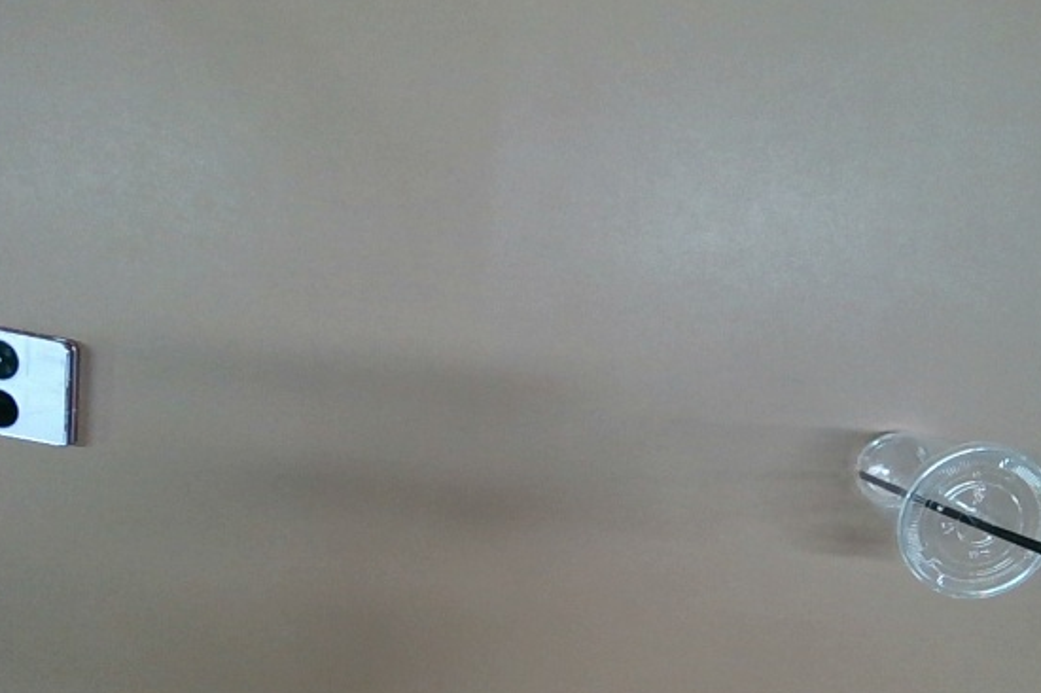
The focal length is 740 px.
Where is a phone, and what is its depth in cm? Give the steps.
Pixel: (27, 370)
Endpoints: (24, 441), (27, 333)
Span in pixels = √((27 − 24)² + (441 − 333)²) = 108 px
Real span ≈ 8.8 cm
Depth = focal length × real span ÷ span in pixels = 740 × 8.8 ÷ 108 = 60.3 cm
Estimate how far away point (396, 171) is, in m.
0.547
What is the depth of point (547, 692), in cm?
63.4
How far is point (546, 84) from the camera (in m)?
0.531
